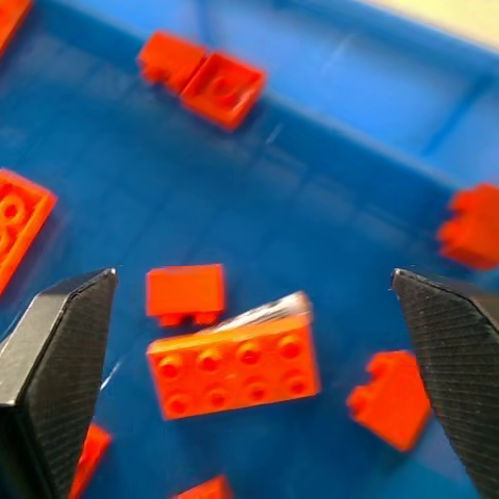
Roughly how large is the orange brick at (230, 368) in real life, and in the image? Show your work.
True size ≈ 5.8 cm
Edges: (154, 381), (314, 354)
Size in pixels = sqrt((314 - 154)^2 + (381 - 354)^2) = 162 px
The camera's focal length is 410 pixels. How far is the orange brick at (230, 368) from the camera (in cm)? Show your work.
Depth = focal length * true size / size in pixels = 410 * 5.8 / 162 = 14.7 cm
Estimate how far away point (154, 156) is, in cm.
19.2
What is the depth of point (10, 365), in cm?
6.2
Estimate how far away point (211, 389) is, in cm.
14.6
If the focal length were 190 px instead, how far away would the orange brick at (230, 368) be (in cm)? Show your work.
Depth = focal length * true size / size in pixels = 190 * 5.8 / 162 = 6.8 cm
